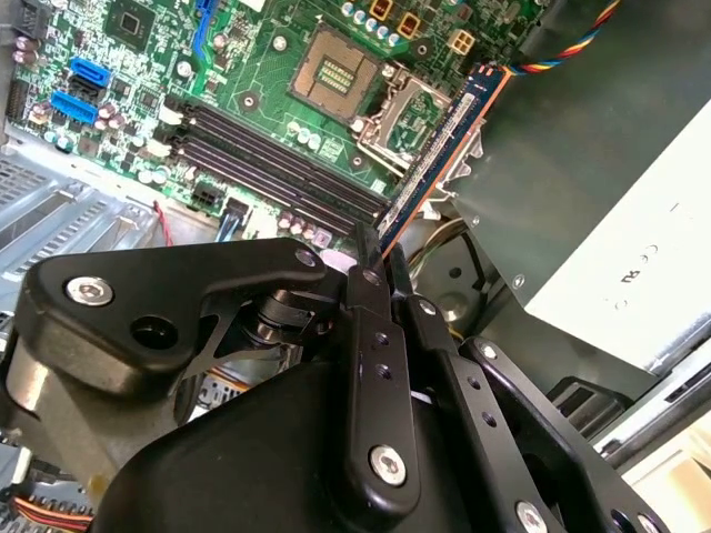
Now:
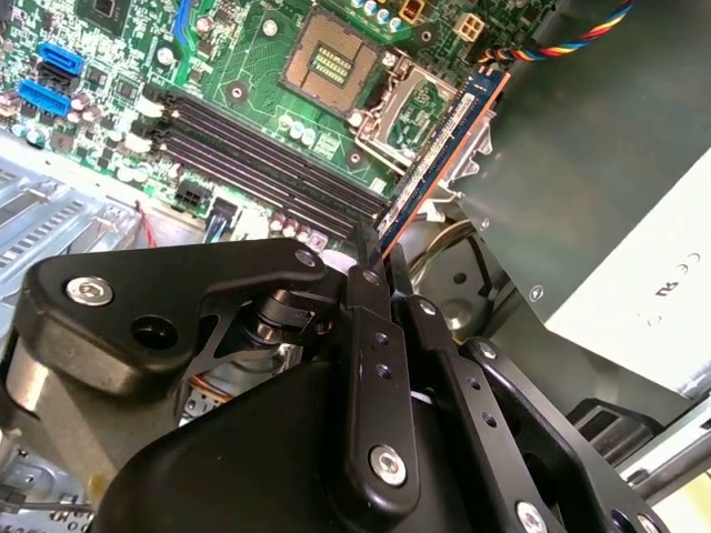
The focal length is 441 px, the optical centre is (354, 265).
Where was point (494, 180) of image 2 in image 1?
[485, 181]
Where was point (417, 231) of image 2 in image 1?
[415, 228]
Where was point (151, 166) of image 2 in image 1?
[169, 168]
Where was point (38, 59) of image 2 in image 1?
[69, 72]
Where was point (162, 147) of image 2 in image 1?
[180, 151]
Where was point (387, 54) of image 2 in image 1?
[386, 67]
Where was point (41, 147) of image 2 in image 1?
[69, 151]
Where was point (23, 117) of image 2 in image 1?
[54, 124]
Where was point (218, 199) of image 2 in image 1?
[231, 199]
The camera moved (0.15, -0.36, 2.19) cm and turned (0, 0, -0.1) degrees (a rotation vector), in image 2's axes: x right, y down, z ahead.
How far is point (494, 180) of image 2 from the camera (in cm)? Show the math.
Match in image 1: (485, 181)
Lens distortion: small
Corrected for the turn = (485, 181) rotated by (0, 0, 0.1) degrees = (485, 181)
Parallax in x = 485 − 494 = -9 px, too small to triangulate
Estimated depth ≈ 22.2 cm
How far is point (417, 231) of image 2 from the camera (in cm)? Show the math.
Match in image 1: (415, 228)
Lens distortion: small
Corrected for the turn = (415, 228) rotated by (0, 0, 0.1) degrees = (415, 228)
Parallax in y = 228 − 231 = -3 px, too small to triangulate
Estimated depth ≈ 29.6 cm
